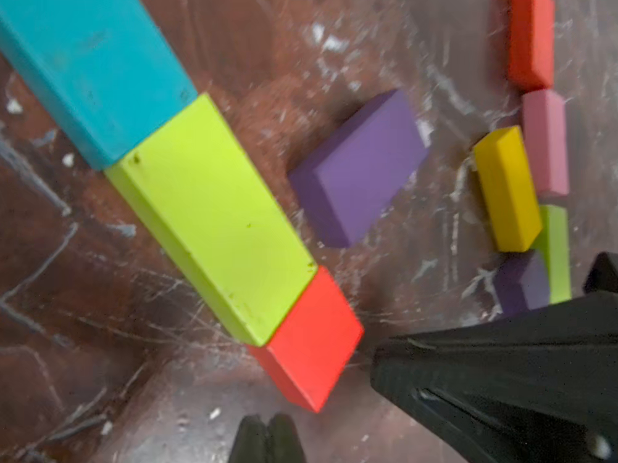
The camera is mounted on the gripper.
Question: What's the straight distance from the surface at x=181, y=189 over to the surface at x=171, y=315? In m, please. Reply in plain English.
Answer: Roughly 0.035 m.

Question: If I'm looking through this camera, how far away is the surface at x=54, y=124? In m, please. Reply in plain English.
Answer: About 0.092 m.

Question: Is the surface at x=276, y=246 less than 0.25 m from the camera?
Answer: yes

